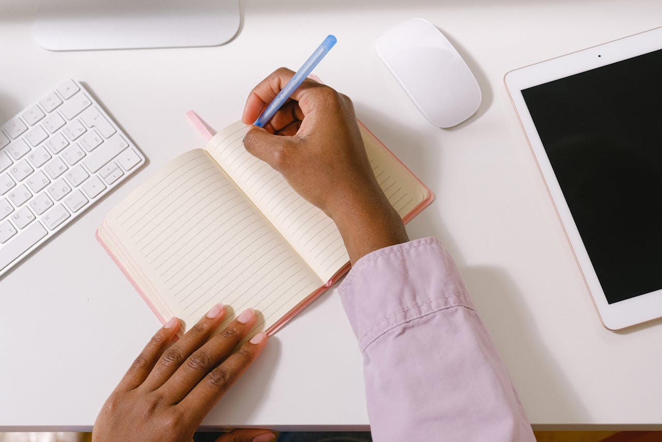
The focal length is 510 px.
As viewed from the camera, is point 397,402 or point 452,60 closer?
point 397,402

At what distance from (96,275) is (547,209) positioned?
544mm

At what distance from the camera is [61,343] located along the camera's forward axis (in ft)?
1.87

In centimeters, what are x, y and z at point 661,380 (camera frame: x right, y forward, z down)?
(35, 53, 17)

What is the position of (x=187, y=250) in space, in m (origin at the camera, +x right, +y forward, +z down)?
(-0.17, 0.58, 0.03)

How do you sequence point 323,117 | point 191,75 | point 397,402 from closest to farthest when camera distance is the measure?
point 397,402, point 323,117, point 191,75

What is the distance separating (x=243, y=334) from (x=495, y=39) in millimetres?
510

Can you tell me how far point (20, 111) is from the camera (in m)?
0.66

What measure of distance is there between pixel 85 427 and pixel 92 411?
0.02m

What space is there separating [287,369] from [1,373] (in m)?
0.32

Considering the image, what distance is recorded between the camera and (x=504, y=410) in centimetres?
46

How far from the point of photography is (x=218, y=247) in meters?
0.58

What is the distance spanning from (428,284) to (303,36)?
391 mm

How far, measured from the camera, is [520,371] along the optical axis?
0.54m

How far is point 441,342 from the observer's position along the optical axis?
1.60ft

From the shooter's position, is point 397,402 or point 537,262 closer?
point 397,402

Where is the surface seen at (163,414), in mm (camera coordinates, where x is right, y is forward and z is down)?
(-175, 529, 202)

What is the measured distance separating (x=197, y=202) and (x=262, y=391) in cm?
23

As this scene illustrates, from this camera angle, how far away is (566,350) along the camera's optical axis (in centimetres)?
55

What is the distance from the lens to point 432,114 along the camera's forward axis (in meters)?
0.65

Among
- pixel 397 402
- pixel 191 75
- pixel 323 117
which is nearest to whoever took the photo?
pixel 397 402

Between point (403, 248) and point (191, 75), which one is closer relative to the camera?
point (403, 248)

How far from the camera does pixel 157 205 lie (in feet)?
1.96
